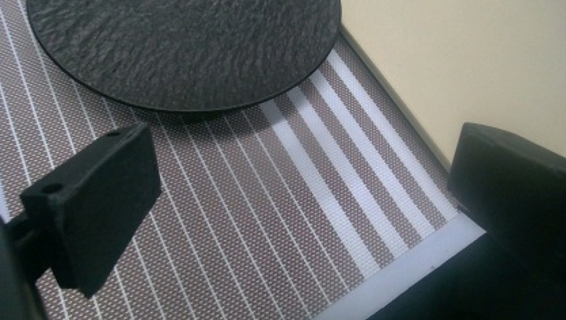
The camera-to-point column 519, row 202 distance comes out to 70 millimeters.
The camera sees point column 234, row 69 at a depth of 200 millimeters.
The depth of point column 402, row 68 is 230 millimeters.
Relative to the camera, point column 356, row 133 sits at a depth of 206 millimeters.
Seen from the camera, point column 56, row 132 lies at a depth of 175 millimeters.
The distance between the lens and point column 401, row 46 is 240 millimeters.
